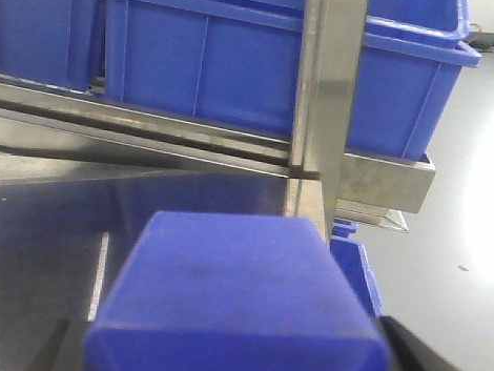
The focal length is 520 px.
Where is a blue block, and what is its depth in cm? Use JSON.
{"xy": [235, 350], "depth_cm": 7.3}
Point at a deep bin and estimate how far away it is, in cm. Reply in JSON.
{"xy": [29, 28], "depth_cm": 72.0}
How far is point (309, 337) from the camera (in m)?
0.073
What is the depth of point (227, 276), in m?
0.090
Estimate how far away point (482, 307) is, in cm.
164.3
